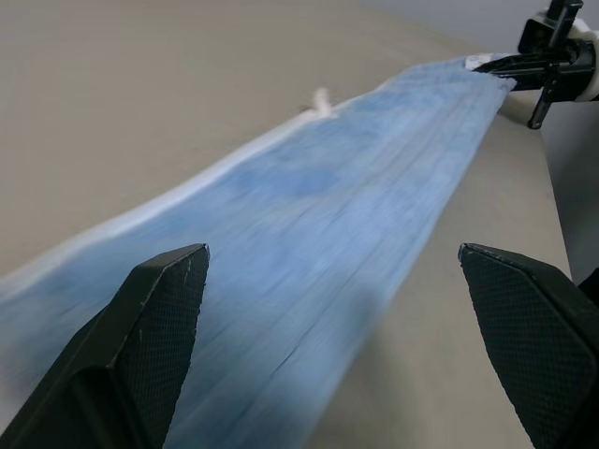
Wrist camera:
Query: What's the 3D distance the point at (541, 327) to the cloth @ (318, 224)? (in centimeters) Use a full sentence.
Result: The direct distance between the point at (541, 327) and the cloth @ (318, 224) works out to 10.3 cm.
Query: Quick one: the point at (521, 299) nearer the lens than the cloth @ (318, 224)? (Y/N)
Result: Y
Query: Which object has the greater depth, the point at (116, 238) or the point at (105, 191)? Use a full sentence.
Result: In this photo, of the point at (116, 238) and the point at (105, 191), the more distant one is the point at (105, 191).
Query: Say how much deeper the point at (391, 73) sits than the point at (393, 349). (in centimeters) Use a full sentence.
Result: Depth-wise, the point at (391, 73) exceeds the point at (393, 349) by 24.1 cm.
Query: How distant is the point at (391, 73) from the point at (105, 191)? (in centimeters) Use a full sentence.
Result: The point at (391, 73) lies at a distance from the point at (105, 191) of about 30.9 cm.
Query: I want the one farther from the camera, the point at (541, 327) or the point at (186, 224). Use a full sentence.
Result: For the point at (541, 327) versus the point at (186, 224), the deeper object is the point at (186, 224).
